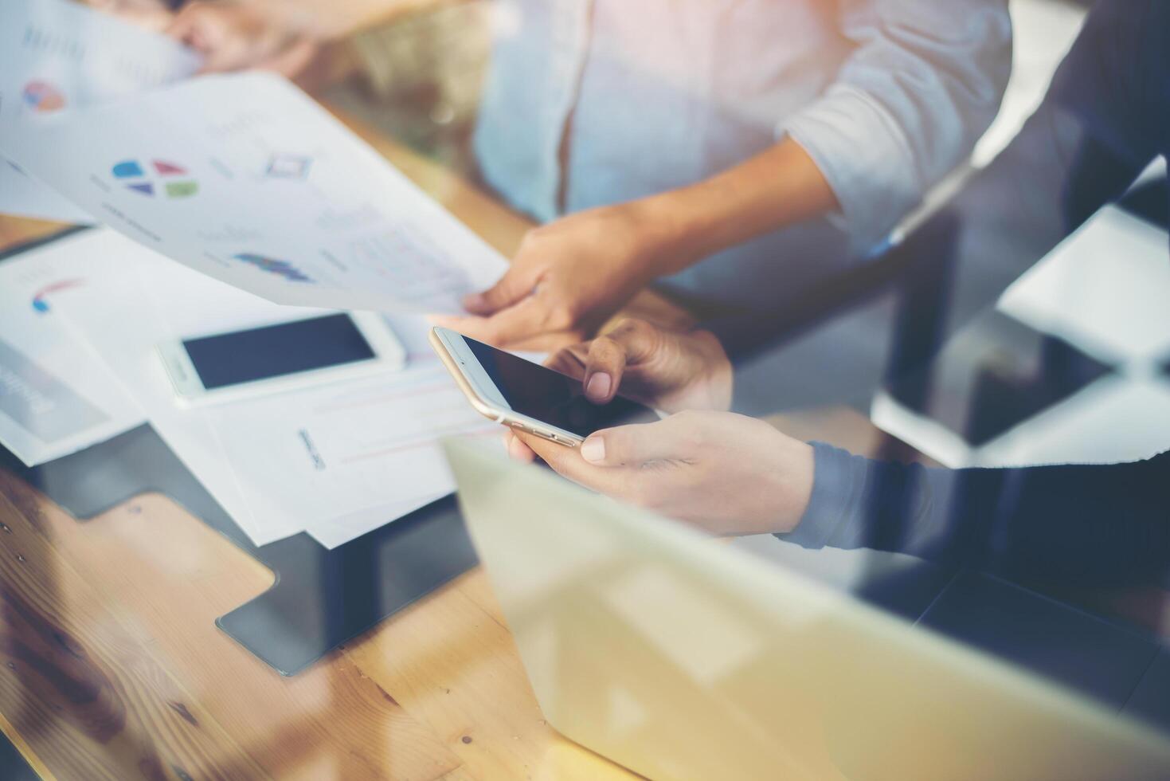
Prompt: Camera-to-surface at (960, 87) range?
Response: ~71.3 cm.

Prompt: Checking: how far is the white smartphone @ (281, 357) from my camera right now?
Response: ~62.2 cm.

Prompt: Is the distance from the camera to the surface at (424, 490) smaller than the distance from the camera to the surface at (52, 79)? Answer yes or no.
Response: Yes.

